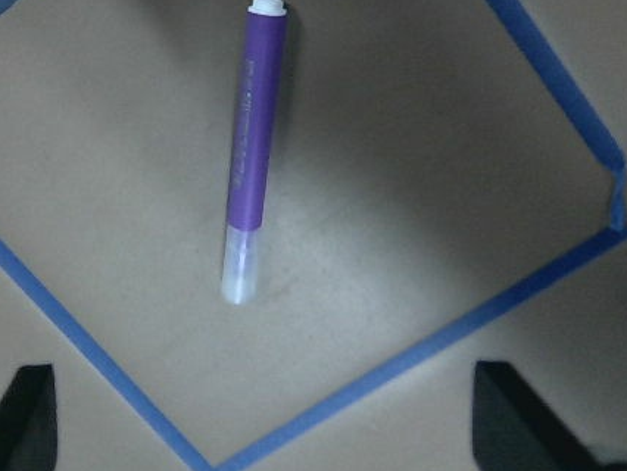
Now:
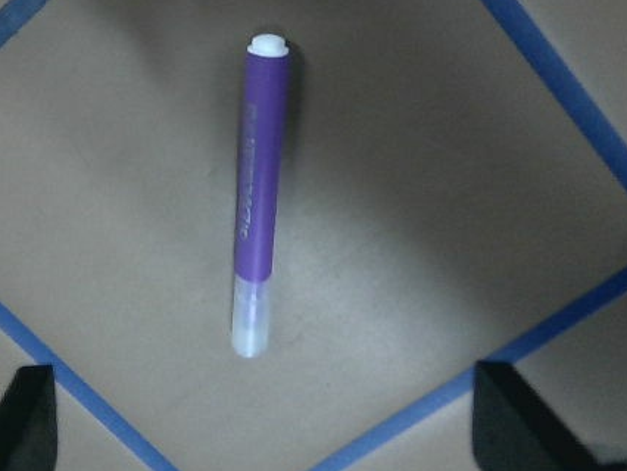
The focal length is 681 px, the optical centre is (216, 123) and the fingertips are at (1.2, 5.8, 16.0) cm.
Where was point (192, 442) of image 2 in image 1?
[179, 388]
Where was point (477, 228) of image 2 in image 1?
[456, 191]
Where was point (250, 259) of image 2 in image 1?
[242, 209]
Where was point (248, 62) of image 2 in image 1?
[247, 20]
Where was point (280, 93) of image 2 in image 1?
[277, 51]
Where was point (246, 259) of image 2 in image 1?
[238, 209]
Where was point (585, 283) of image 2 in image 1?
[556, 248]
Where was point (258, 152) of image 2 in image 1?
[254, 105]
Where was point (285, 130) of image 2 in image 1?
[281, 89]
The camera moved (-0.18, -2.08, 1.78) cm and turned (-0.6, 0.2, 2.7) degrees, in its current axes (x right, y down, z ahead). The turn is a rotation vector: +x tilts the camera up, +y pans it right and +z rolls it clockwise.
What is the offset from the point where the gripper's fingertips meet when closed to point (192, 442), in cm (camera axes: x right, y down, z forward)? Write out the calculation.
Same point in image 1: (179, 388)
Lens distortion: small
With the camera's turn undone = (179, 388) rotated by (0.6, -0.2, -2.7) degrees = (189, 381)
Parallax in y = 381 - 442 = -61 px
Pixels from centre = 381 - 123 = 258 px
Depth = (focal length * move down - pixels from centre * move ahead) / parallax = (681 * (-2.08) - 258 * 1.78) / (-61) = (-1416.48 - 459.24) / (-61) = -1875.72 / (-61) = 30.7 cm
Right of the camera = (x - centre x) * depth / focal length = (192 - 216) * 30.7 / 681 = -1.1 cm
Down from the camera = (y - centre y) * depth / focal length = (442 - 123) * 30.7 / 681 = 14.4 cm
Offset = (right, down, depth) - fingertips = (-1.1, 14.4, 30.7) - (1.2, 5.8, 16.0) = (-2.3, 8.6, 14.7) cm
If I closed now, would that point be between the fingertips? no
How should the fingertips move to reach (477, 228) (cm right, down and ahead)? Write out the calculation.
Same point in image 1: (456, 191)
Lens distortion: small
With the camera's turn undone = (456, 191) rotated by (0.6, -0.2, -2.7) degrees = (456, 172)
Parallax in y = 172 - 228 = -56 px
Pixels from centre = 172 - 123 = 49 px
Depth = (focal length * move down - pixels from centre * move ahead) / parallax = (681 * (-2.08) - 49 * 1.78) / (-56) = (-1416.48 - 87.22) / (-56) = -1503.7 / (-56) = 26.9 cm
Right of the camera = (x - centre x) * depth / focal length = (477 - 216) * 26.9 / 681 = 10.3 cm
Down from the camera = (y - centre y) * depth / focal length = (228 - 123) * 26.9 / 681 = 4.1 cm
Offset = (right, down, depth) - fingertips = (10.3, 4.1, 26.9) - (1.2, 5.8, 16.0) = (9.1, -1.7, 10.9) cm
If I closed now, would that point be between the fingertips? no
